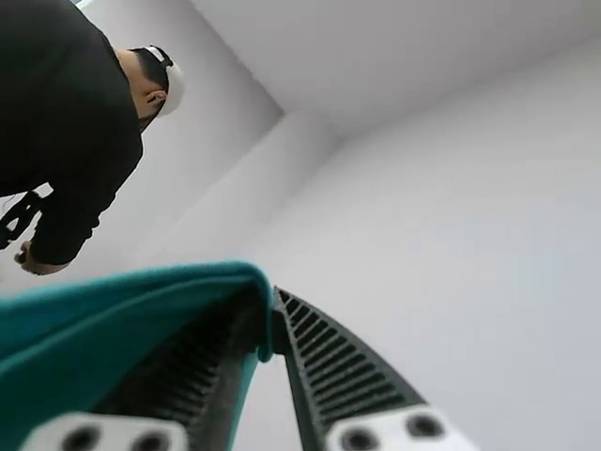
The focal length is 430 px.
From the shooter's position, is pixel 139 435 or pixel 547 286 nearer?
pixel 139 435

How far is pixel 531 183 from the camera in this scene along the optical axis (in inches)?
18.87

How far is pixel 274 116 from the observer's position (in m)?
1.267

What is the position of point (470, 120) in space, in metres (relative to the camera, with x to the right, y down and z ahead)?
(0.292, -0.165, 0.714)

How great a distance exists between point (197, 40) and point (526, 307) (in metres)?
1.090

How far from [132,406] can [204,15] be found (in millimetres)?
1249

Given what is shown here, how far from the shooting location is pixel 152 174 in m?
1.154

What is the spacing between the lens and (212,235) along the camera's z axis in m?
1.138

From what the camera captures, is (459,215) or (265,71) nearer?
(459,215)

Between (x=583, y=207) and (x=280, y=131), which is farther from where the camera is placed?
(x=280, y=131)

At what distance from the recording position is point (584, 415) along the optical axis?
0.884ft

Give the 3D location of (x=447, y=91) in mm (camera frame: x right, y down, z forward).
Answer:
(296, -249, 831)

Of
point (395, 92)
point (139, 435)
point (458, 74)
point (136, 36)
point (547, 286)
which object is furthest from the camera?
point (136, 36)

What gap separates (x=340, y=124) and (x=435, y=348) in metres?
0.828

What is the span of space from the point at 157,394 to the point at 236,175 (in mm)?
1101

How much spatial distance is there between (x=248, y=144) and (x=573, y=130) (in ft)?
2.898

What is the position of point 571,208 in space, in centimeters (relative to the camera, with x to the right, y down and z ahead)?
(26.4, -1.1, 41.0)

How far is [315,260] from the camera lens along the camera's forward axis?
74.2 centimetres

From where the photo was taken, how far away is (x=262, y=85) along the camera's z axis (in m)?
1.235

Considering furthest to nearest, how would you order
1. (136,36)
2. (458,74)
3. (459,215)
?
(136,36), (458,74), (459,215)

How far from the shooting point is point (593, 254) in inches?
13.98

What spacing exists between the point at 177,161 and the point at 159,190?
9.3 centimetres

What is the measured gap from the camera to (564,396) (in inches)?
11.36
